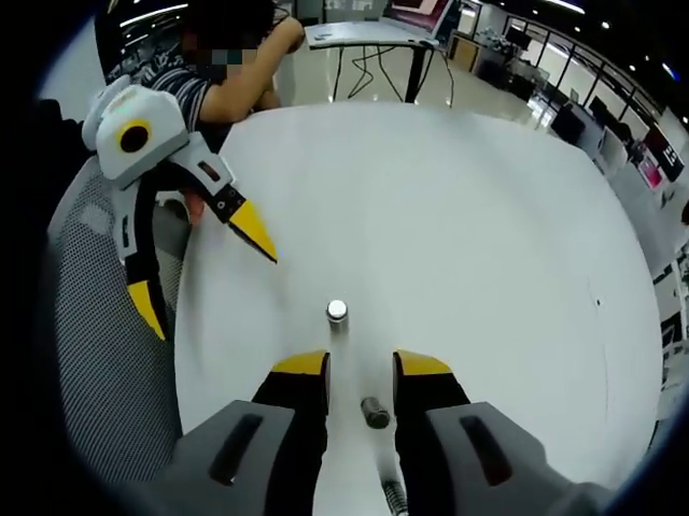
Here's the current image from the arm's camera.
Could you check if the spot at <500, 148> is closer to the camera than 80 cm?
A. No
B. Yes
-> B.
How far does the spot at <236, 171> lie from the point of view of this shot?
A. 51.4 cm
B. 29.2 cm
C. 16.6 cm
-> B.
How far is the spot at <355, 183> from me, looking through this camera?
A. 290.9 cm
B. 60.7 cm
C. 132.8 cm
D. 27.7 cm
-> D.
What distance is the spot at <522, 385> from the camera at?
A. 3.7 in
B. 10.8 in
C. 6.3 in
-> C.
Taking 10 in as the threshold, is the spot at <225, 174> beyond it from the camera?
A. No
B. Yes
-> A.
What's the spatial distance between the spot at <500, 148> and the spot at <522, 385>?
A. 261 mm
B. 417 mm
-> B.
